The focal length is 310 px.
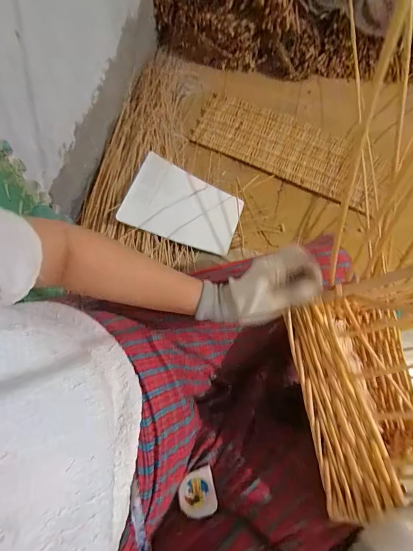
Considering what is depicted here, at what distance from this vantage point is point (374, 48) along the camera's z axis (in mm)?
1070

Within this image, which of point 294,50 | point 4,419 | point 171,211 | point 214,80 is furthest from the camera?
point 214,80

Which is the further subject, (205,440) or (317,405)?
(205,440)

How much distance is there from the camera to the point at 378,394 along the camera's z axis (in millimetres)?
643

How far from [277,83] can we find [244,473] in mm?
1291

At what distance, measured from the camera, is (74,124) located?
82.0cm

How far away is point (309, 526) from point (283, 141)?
1.043 meters

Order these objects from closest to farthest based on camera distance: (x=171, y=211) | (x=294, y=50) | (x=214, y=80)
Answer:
(x=171, y=211), (x=294, y=50), (x=214, y=80)

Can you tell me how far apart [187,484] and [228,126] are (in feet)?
3.485

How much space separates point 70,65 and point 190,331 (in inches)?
46.33

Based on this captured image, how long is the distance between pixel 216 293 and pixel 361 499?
30.0 centimetres

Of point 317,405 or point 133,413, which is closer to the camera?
point 133,413

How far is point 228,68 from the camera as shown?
47.11 inches

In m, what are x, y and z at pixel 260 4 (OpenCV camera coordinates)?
(0.169, -0.849, 0.981)

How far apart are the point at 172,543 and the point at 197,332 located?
26.9 centimetres

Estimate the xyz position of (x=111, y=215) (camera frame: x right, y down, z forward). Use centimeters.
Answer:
(-25.8, -16.5, 85.5)

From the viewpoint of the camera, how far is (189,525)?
0.408m

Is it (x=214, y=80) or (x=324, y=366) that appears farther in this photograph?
(x=214, y=80)

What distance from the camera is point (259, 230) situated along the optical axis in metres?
1.021

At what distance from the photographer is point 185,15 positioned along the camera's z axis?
1075 mm

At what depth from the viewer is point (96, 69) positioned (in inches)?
44.86

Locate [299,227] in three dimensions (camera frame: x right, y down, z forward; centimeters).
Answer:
(30.8, -15.8, 103.3)

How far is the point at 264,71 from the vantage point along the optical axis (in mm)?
1201
